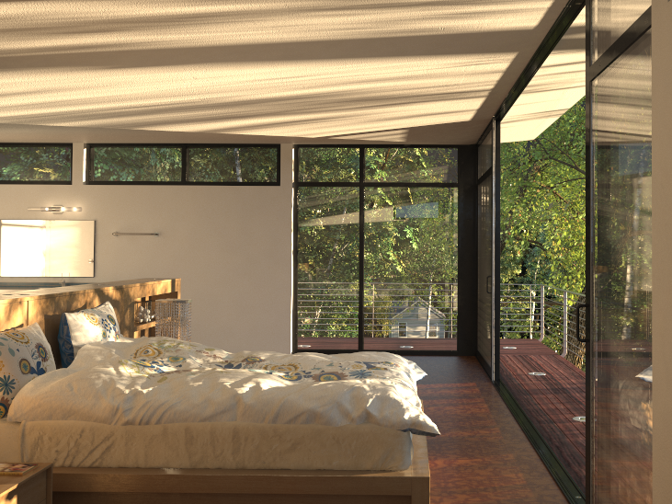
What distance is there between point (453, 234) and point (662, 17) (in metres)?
7.15

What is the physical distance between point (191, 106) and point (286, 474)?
2.63 meters

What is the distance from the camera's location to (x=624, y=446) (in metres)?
2.96

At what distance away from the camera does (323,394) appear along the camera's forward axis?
369 centimetres

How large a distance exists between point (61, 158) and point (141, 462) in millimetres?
6981

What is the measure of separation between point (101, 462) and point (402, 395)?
4.51 feet

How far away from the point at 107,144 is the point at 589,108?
743 centimetres

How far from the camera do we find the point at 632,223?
285 centimetres

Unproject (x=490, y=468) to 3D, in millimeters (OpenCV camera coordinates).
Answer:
(874, 1226, 4583)

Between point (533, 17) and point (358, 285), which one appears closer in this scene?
point (533, 17)

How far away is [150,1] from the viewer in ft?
10.5

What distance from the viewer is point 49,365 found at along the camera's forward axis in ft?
13.7

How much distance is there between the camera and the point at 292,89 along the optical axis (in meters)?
5.15

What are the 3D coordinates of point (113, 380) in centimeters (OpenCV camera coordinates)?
(-102, 59, 385)

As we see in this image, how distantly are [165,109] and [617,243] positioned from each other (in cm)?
320

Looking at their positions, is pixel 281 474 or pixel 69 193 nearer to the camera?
pixel 281 474

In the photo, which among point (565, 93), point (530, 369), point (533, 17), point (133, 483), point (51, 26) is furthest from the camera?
point (530, 369)

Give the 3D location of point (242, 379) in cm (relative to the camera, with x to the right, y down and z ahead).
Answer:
(-45, 61, 395)

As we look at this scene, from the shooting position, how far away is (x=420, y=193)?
9.55m

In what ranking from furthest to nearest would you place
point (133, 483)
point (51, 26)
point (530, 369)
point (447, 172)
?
1. point (447, 172)
2. point (530, 369)
3. point (133, 483)
4. point (51, 26)

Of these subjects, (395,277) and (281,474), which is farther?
(395,277)

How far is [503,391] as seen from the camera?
7.04 meters

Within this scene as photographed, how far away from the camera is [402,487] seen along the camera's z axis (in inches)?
137
